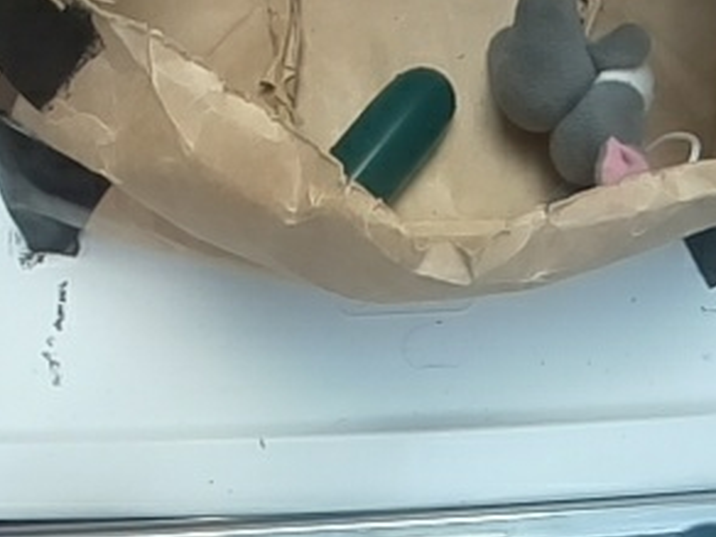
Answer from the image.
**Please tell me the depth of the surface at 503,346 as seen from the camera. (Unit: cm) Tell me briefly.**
The surface at 503,346 sits about 27.9 centimeters away.

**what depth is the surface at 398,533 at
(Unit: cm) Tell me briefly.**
27.2 centimeters or so.

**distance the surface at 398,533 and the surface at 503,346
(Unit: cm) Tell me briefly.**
Around 7.3 centimeters.

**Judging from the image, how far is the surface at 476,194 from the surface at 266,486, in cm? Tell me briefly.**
Estimated: 12.4 centimeters.

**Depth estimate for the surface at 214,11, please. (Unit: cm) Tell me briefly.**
28.8 centimeters or so.

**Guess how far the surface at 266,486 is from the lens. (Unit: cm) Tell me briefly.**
The surface at 266,486 sits about 27.2 centimeters away.

